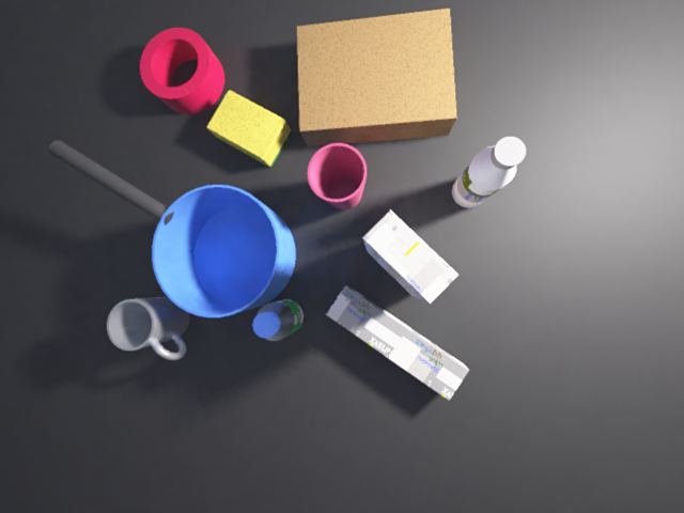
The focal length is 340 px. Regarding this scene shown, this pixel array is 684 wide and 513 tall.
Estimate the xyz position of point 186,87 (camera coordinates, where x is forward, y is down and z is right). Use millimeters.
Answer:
(503, -252, -231)

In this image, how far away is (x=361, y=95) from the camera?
465mm

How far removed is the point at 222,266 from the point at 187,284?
5.8 cm

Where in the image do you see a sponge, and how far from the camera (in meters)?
(249, 128), 0.497 meters

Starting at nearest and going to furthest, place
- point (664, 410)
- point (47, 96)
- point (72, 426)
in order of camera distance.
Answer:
point (664, 410) < point (72, 426) < point (47, 96)

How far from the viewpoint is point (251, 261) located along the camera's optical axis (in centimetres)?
51.9

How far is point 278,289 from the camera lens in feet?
1.587

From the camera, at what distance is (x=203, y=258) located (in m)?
0.528

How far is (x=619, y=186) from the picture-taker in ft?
1.555

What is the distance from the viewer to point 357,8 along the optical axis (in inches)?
21.02

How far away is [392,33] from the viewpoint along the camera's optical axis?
1.532 feet

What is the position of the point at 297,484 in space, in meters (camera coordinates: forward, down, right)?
(0.493, 0.332, -0.065)

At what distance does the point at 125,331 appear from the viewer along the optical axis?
476mm

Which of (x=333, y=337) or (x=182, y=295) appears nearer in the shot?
(x=182, y=295)

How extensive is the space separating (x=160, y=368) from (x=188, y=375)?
4.7 cm

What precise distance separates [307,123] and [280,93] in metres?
0.111

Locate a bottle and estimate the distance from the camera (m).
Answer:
(488, 172), 0.370 m

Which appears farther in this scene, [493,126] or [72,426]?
[72,426]

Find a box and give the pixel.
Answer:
[398,342]

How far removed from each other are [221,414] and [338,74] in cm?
52.4
